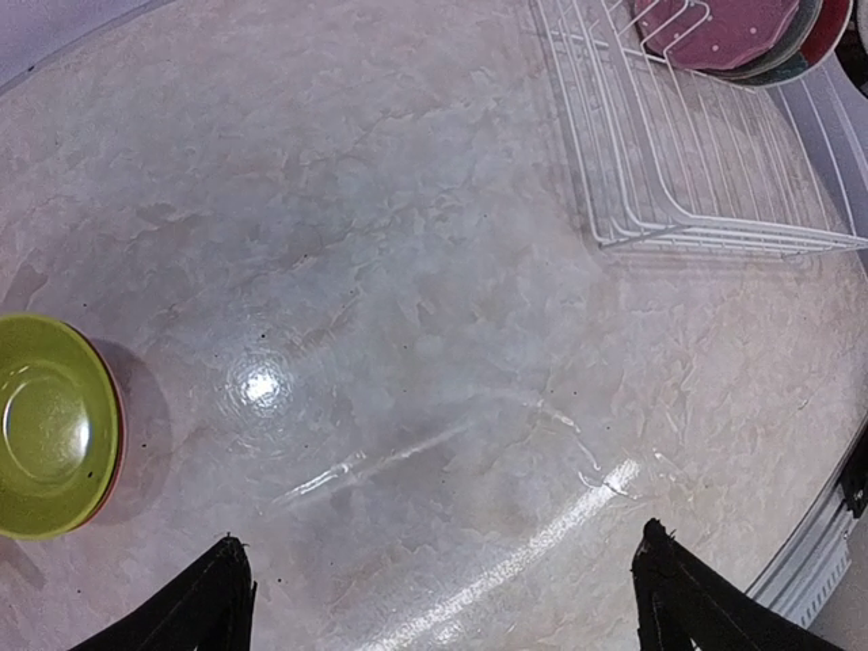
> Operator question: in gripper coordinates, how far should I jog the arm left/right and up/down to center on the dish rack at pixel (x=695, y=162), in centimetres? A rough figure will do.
24cm right / 6cm up
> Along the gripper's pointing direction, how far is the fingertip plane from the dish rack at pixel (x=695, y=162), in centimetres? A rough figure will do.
35cm
